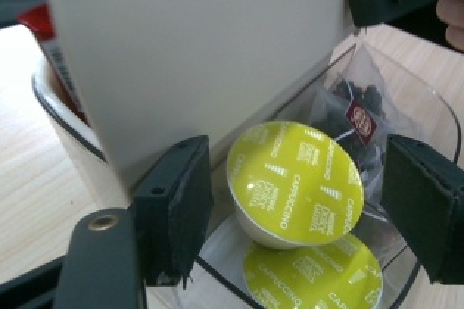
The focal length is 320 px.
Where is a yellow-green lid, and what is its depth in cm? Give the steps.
Position in the image: (308, 280)
Endpoints: (243, 274), (380, 274)
Span in pixels = 380 - 243 = 137 px
Actual span ≈ 5.3 cm
Distance from the camera = focal length × actual span / span in pixels = 320 × 5.3 / 137 = 12.4 cm
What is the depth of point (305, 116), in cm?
16.6
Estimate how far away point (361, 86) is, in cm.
18.5
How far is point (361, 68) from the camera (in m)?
0.187
